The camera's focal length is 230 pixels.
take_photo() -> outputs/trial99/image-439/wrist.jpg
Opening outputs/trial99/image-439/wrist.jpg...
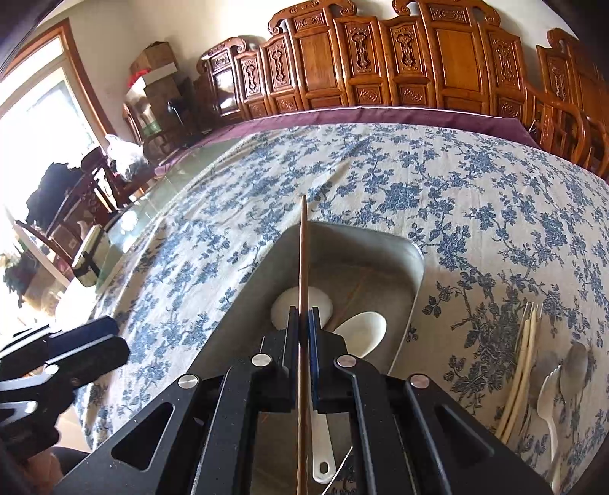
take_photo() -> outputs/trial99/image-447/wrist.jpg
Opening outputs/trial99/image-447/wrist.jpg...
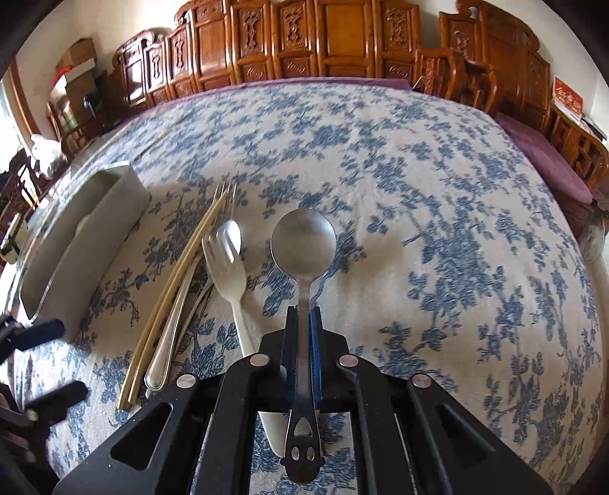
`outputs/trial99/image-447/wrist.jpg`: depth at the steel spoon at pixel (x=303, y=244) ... 148 millimeters.
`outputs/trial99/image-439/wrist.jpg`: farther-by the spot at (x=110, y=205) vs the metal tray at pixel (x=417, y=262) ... 940 millimeters.
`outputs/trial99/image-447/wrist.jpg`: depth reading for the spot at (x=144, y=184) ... 261 millimeters.
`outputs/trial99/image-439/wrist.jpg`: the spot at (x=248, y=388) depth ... 63 millimeters.
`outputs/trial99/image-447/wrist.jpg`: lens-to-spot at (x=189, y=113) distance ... 422 millimeters.
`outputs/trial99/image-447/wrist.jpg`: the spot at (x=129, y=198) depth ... 197 millimeters.
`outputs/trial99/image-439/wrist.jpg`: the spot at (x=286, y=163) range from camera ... 421 millimeters.
